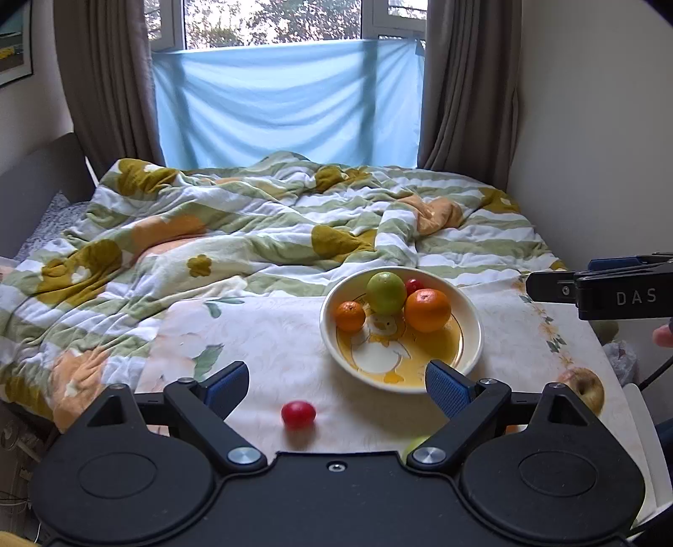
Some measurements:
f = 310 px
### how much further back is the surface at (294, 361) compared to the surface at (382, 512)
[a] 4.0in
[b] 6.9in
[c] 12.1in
[c]

